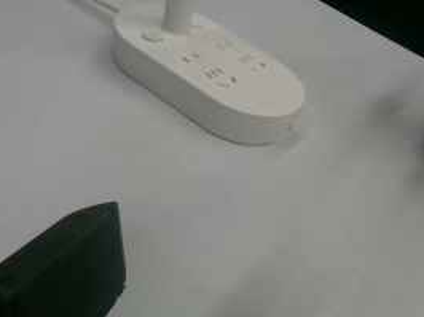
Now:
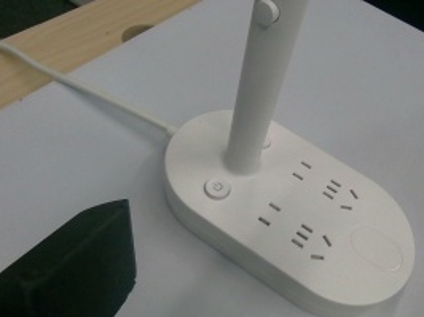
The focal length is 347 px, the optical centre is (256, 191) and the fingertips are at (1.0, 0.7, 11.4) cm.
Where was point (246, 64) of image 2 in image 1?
out of view
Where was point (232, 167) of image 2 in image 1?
[166, 28]
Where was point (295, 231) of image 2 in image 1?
[209, 69]
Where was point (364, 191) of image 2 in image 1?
[270, 65]
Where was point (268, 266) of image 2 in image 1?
[183, 86]
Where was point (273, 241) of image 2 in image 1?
[190, 70]
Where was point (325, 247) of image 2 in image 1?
[231, 82]
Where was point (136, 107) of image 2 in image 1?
out of view
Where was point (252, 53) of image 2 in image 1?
out of view
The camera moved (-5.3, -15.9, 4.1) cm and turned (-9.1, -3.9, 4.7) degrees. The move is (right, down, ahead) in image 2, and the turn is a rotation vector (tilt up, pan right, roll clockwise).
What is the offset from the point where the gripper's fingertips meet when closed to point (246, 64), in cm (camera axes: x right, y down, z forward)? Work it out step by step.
In image 1: out of view, so can't triangulate
Depth by eye ~ 16.4 cm
Right of the camera = (x - centre x) * depth / focal length = (246 - 256) * 16.4 / 347 = -0.5 cm
Down from the camera = (y - centre y) * depth / focal length = (64 - 191) * 16.4 / 347 = -6.0 cm
Offset = (right, down, depth) - fingertips = (-0.5, -6.0, 16.4) - (1.0, 0.7, 11.4) = (-1.5, -6.7, 5.0) cm
Between the fingers? no
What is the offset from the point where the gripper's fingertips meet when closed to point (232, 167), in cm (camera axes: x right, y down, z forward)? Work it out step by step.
In image 1: (166, 28)
Lens distortion: small
Without the rotation = (166, 28) rotated by (9.1, 3.9, -4.7) degrees = (168, -34)
Shift in y = -34 - 167 = -201 px
Pixels from centre = -34 - 191 = -225 px
Depth = (focal length * move down - pixels from centre * move ahead) / shift = (347 * (-15.9) - (-225) * 4.1) / (-201) = (-5517.3 - (-922.5)) / (-201) = -4594.8 / (-201) = 22.9 cm
Right of the camera = (x - centre x) * depth / focal length = (232 - 256) * 22.9 / 347 = -1.6 cm
Down from the camera = (y - centre y) * depth / focal length = (167 - 191) * 22.9 / 347 = -1.6 cm
Offset = (right, down, depth) - fingertips = (-1.6, -1.6, 22.9) - (1.0, 0.7, 11.4) = (-2.6, -2.3, 11.5) cm
Between the fingers? no
